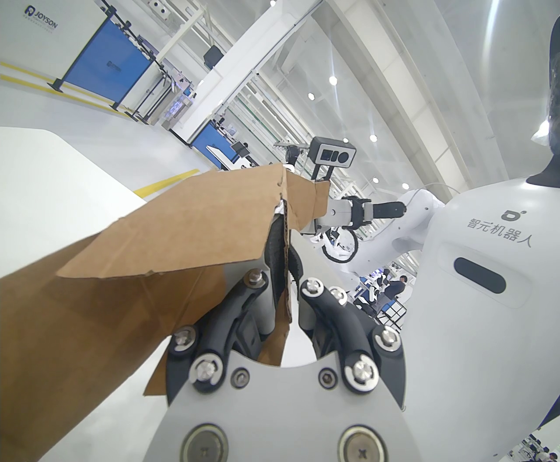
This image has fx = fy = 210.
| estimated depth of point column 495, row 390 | 21.4 centimeters |
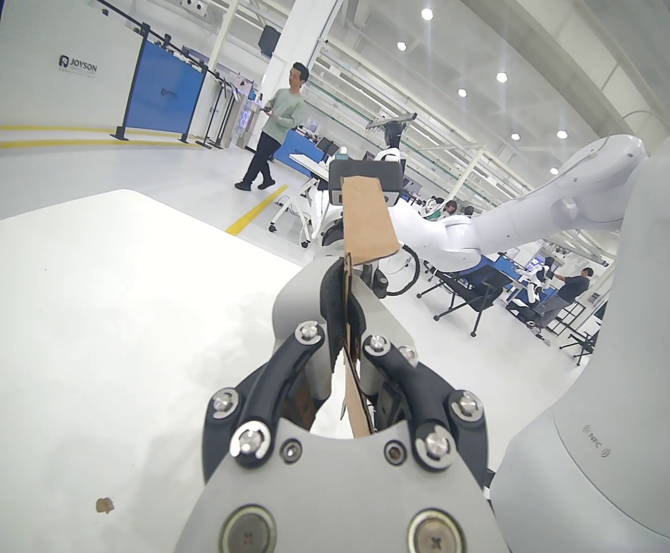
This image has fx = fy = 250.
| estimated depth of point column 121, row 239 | 43.9 centimeters |
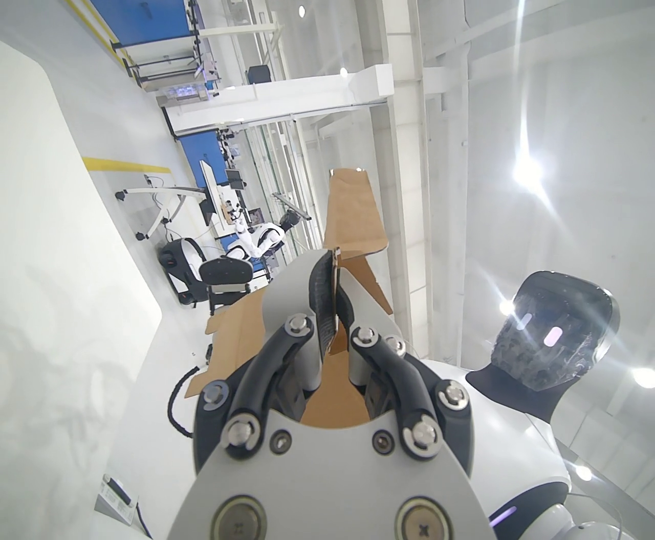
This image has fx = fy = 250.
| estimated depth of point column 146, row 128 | 360.2 centimeters |
